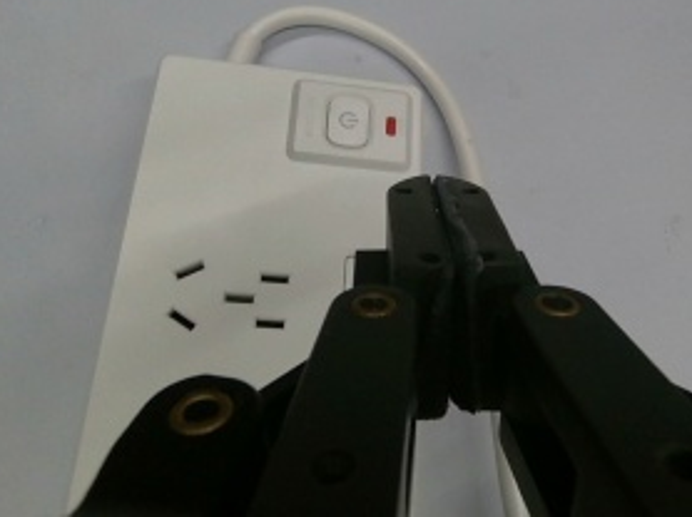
Q: Please tell me the depth of the white power strip at (280, 147) as seen from the camera. No need to be exact. Reply in plain English.
A: By my estimate, the white power strip at (280, 147) is 17 centimeters from the camera.
Q: How far does the camera sit from the power button at (349, 108)? No need to be exact. Reply in plain English.
A: Seen from the camera, the power button at (349, 108) lies at a depth of 17 centimeters.
